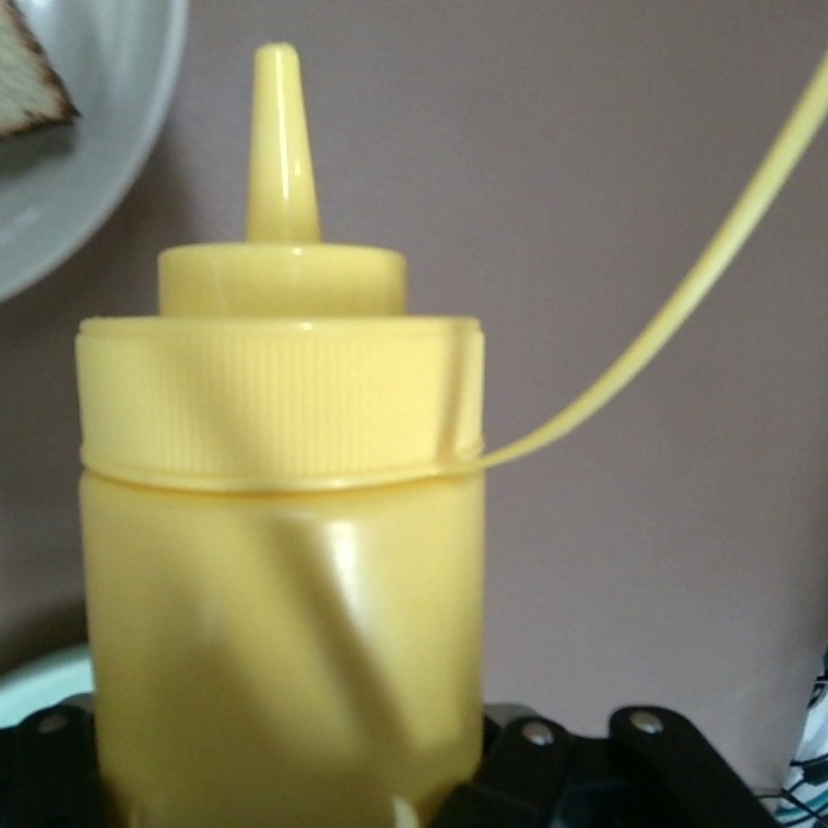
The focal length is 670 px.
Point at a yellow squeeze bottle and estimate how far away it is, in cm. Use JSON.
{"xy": [285, 556], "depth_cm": 8.2}
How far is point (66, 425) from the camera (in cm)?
24.0
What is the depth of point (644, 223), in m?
0.29
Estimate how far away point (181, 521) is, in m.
0.08
